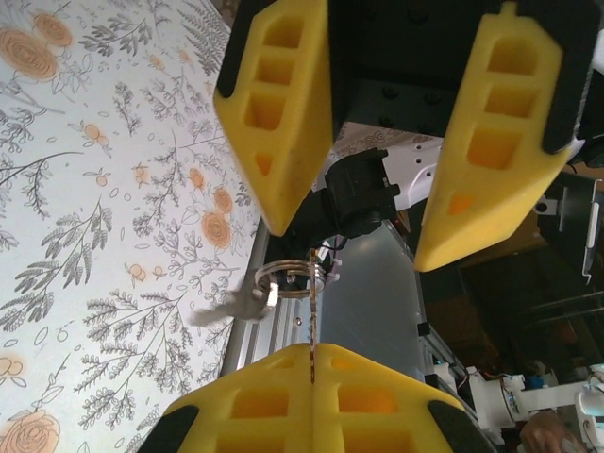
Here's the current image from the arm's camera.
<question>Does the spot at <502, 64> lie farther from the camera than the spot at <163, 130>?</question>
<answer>no</answer>
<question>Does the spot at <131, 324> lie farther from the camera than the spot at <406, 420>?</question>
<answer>yes</answer>
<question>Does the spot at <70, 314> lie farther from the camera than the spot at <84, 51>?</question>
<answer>no</answer>
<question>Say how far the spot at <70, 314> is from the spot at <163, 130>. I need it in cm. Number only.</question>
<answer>19.8</answer>
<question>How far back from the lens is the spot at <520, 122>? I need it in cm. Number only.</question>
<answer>8.3</answer>
